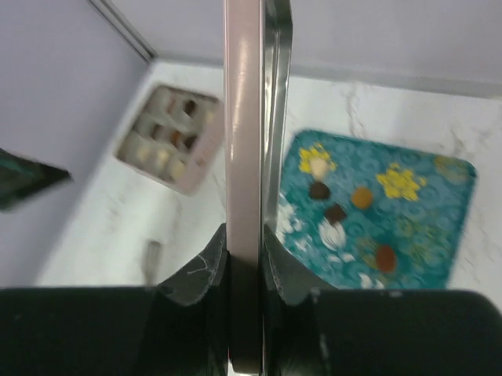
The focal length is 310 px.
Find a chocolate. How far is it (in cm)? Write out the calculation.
Position in the image: (319, 191)
Edges: (309, 190), (329, 190)
Size in pixels = 329 - 309 = 20 px
Physical size ≈ 3.0 cm
Distance = focal length × physical size / size in pixels = 310 × 3.0 / 20 = 46.5 cm
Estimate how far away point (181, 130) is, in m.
0.60
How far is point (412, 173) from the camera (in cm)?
43.9
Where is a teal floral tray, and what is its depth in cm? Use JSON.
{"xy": [420, 189], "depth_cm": 42.8}
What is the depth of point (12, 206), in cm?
30.8
